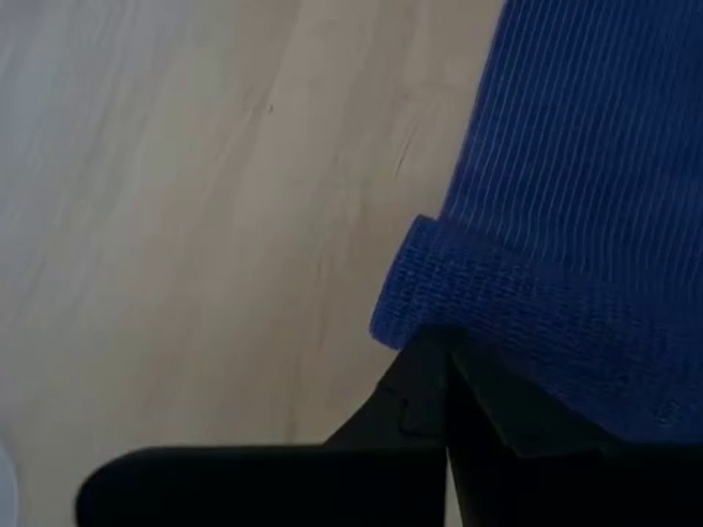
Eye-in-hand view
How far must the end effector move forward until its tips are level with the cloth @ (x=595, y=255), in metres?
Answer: 0.032
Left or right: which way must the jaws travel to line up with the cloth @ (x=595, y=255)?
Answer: right
